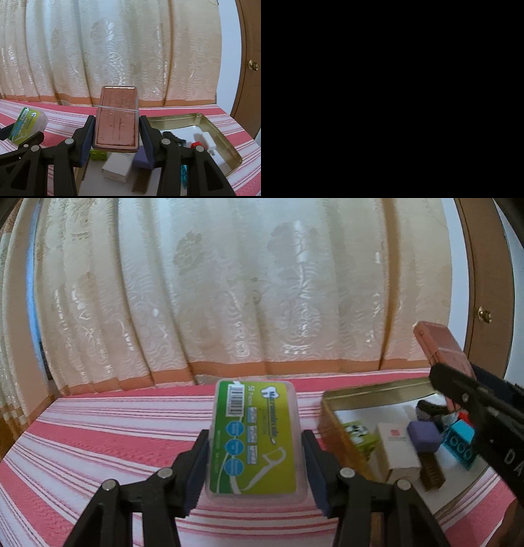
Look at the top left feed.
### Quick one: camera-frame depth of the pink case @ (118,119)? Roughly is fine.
Around 11 cm

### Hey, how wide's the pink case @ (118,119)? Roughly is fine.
Around 4 cm

